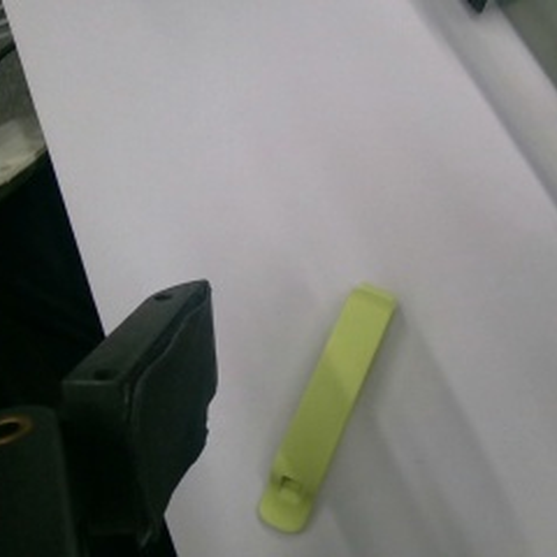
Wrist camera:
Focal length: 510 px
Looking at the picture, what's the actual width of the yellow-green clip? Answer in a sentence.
It measures about 1.3 centimeters.

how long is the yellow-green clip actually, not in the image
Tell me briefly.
Approximately 6.7 centimeters.

